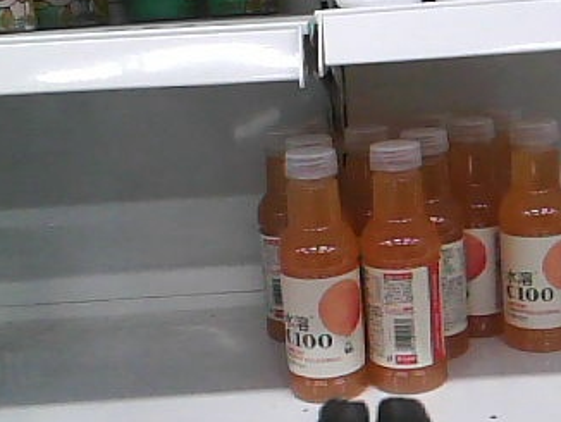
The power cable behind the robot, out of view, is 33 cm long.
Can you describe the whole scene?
Several bottles of orange-coloured drink with pale caps stand together on the right side of a white shelf. The left side of the shelf is empty, and part of another shelf shows above. Two dark gripper tips poke in at the bottom edge.

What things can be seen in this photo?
Bottled drinks, shelves, gripper tips

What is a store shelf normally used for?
Holding and displaying goods

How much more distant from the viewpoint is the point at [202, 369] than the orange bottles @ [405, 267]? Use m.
0.118m

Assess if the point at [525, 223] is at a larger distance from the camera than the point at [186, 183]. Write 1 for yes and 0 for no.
0

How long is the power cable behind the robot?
The power cable is 33 cm long.

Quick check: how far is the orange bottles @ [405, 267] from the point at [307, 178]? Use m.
0.100m

